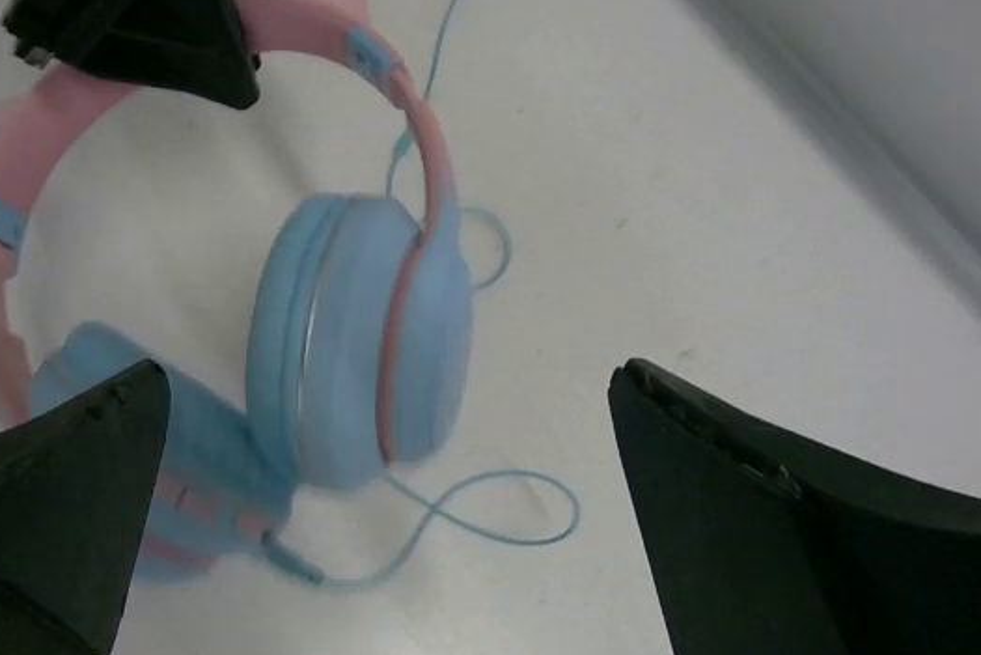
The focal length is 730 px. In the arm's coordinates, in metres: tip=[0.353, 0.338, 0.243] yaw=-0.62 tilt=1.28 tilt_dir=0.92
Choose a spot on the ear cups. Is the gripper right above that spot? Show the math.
Ear cups: at (351, 338)
Going straight down, the gripper lands at: (357, 463)
Offset right in the image ≈ -0.004 m
Offset up in the image ≈ 0.033 m
Image right, in the arm's axes = (cos(yaw), sin(yaw)) = (cos(-0.62), sin(-0.62)) = (0.814, -0.581)
Image up, in the arm's axes = (-sin(yaw), cos(yaw)) = (0.581, 0.814)
Move = offset right × image right + offset up × image up = -0.004 × (0.814, -0.581) + 0.033 × (0.581, 0.814) = (0.016, 0.029) m
Target = tip + move = (0.353, 0.338) + (0.016, 0.029) = (0.369, 0.367) m
Distance to move = √(0.016² + 0.029²) = 0.033 m
Lined up (within 0.02 m)? 0.033 ≥ 0.02, so no
